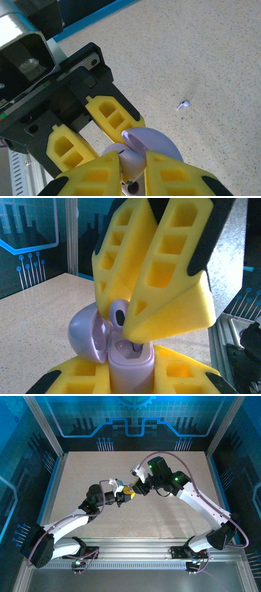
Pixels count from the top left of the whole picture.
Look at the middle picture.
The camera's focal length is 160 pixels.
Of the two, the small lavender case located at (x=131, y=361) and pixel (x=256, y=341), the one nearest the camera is the small lavender case located at (x=131, y=361).
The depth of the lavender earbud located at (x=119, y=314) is 6.6 centimetres.
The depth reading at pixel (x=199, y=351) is 46.5 centimetres.
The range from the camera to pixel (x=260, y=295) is 60.0 centimetres.
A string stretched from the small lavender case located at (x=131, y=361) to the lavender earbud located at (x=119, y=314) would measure 1.9 centimetres.
